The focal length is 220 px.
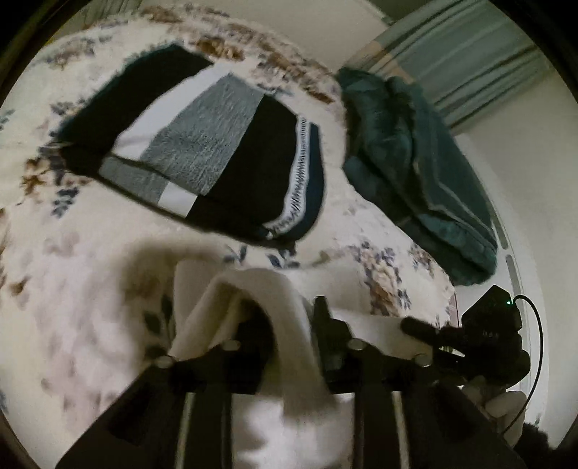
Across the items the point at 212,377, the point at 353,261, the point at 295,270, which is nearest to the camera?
the point at 212,377

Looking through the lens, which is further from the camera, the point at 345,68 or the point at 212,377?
the point at 345,68

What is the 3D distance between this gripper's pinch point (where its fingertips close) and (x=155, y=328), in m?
0.12

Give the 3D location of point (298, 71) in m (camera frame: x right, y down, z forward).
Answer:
(0.027, -0.563, 0.560)

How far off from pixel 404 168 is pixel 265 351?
45.3cm

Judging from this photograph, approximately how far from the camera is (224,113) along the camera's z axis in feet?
0.62

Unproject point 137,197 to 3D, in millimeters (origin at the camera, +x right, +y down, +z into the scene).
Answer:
(-156, -47, 183)

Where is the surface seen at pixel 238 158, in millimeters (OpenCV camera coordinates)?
(-46, -77, 184)

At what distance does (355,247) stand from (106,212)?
37.2 centimetres

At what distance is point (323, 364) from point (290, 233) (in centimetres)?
15.8

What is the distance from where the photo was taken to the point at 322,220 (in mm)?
351

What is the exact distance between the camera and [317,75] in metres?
0.64

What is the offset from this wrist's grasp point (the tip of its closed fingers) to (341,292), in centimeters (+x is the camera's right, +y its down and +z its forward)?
(7.6, 3.7, 18.5)

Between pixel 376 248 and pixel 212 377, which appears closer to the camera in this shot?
pixel 212 377

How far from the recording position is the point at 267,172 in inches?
8.01

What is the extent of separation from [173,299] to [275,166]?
16.1 cm

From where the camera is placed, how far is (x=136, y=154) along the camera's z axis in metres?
0.12

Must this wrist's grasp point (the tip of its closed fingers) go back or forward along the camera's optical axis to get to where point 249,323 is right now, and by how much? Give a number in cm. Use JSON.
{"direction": "back", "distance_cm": 3.2}

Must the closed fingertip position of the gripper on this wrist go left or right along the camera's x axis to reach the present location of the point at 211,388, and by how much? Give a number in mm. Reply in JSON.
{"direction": "left", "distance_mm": 25}

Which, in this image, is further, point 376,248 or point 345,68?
point 345,68

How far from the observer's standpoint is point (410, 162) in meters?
0.39

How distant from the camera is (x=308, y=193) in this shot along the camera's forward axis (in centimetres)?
23.3

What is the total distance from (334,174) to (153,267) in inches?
14.68

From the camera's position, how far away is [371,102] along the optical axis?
19.45 inches

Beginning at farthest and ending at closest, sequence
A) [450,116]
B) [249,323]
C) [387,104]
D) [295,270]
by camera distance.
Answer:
[450,116] → [387,104] → [295,270] → [249,323]

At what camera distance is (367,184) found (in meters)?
0.46

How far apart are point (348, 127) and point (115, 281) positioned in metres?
0.65
